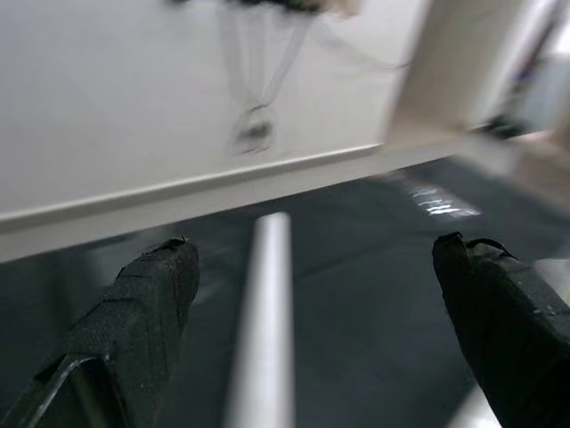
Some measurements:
Q: Tell me how far into the scene the point at x=363, y=195 sits, measured from the camera.
a. 97.6 centimetres
b. 59.5 centimetres
A: b
Q: Which one is more in the foreground, the point at x=74, y=267 or the point at x=548, y=375?
a. the point at x=548, y=375
b. the point at x=74, y=267
A: a
Q: distance from camera to the point at x=341, y=195?
a. 30.1 centimetres
b. 58.3 centimetres
c. 112.8 centimetres
d. 15.6 centimetres
A: b
Q: Which has the larger distance to the camera, the point at x=278, y=303 or the point at x=527, y=324?
a. the point at x=527, y=324
b. the point at x=278, y=303
A: b
Q: How far apart are the point at x=74, y=267 and the point at x=363, y=195 in real space, point to point?
a. 42.0 centimetres
b. 27.8 centimetres
c. 18.4 centimetres
A: a
Q: Tell me the distance between the camera and the point at x=533, y=383.
a. 6.4 centimetres
b. 3.6 centimetres
A: a
Q: Let me check the distance from the point at x=527, y=324 to the point at x=533, y=383.
A: 1.0 centimetres
Q: Distance of the point at x=548, y=375 relative to the point at x=278, y=303?
a. 4.8 centimetres
b. 9.2 centimetres
c. 17.4 centimetres
d. 33.1 centimetres
A: d
